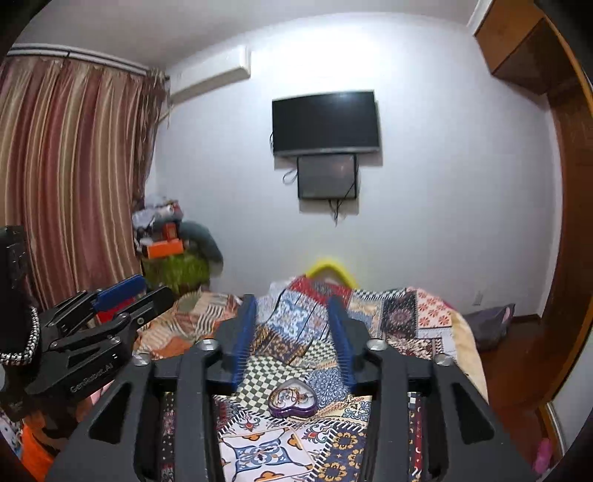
What distance separates pixel (244, 164) from the camera?
A. 1.7 m
B. 2.5 m
A

pixel (255, 349) further from lens than pixel (325, 270)
A. Yes
B. No
B

Looking at this photo, what's the depth of pixel (288, 165)?
A. 0.8 m
B. 1.6 m
B

Could you estimate how far pixel (355, 79) is from the camera?
A. 1.2 m
B. 0.7 m
C. 2.1 m
A

Which lies at the greater depth: pixel (443, 298) or pixel (235, 323)?
A. pixel (235, 323)
B. pixel (443, 298)
B

What's the spatial distance between pixel (288, 165) and pixel (443, 298)?
A. 3.3 m
B. 1.5 m
C. 2.2 m
B

